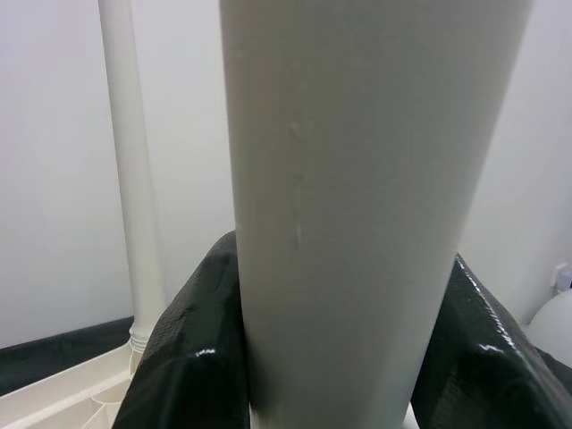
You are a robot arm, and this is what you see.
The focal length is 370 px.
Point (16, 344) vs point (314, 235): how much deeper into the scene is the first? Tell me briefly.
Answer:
Looks like 13.4 inches.
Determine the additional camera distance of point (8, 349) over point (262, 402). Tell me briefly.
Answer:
12.7 inches, approximately.
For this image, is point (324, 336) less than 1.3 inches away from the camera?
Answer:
No.
